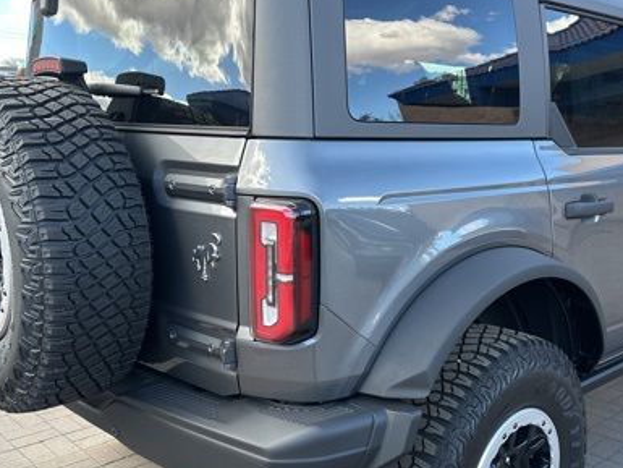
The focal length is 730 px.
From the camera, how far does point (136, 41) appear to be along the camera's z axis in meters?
2.43

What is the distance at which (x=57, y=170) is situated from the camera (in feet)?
6.55

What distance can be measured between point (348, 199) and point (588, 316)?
139cm

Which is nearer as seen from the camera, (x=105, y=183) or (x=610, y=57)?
(x=105, y=183)

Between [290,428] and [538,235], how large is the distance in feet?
3.68

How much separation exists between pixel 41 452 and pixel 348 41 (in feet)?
8.63

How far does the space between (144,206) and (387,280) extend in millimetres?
725

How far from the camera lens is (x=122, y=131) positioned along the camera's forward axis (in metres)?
2.39

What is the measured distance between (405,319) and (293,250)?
1.35ft

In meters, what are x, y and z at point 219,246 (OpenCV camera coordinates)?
(-0.25, 0.04, 2.02)

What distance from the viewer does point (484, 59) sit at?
2.44 meters

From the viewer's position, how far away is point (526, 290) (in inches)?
105

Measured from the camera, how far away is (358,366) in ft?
6.45

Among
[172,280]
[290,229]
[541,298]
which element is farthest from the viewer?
[541,298]

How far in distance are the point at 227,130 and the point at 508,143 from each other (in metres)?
1.00

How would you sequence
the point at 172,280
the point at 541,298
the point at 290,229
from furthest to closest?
the point at 541,298, the point at 172,280, the point at 290,229

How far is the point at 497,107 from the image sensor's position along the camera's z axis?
2.47 m

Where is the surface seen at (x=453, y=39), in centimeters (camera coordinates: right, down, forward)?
(46, -62, 236)

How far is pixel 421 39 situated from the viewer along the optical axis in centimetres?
225

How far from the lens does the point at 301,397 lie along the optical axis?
195cm

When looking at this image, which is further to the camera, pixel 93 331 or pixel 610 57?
pixel 610 57

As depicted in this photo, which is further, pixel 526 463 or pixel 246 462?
pixel 526 463

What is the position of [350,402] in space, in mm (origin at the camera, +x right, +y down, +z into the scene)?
(108, 465, 1995)
